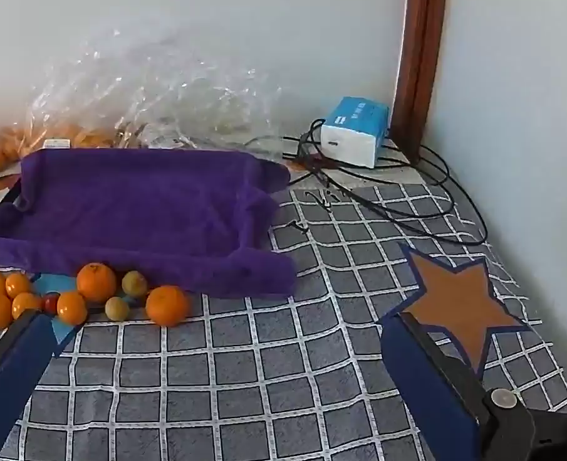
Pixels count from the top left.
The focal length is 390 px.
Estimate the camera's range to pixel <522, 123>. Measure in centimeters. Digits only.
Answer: 45.3
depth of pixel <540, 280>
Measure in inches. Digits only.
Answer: 17.6
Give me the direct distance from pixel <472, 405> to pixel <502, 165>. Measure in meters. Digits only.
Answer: 0.543
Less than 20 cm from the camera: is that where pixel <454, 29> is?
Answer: No
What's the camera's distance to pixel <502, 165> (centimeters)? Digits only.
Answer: 51.2
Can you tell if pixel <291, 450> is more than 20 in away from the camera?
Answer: No
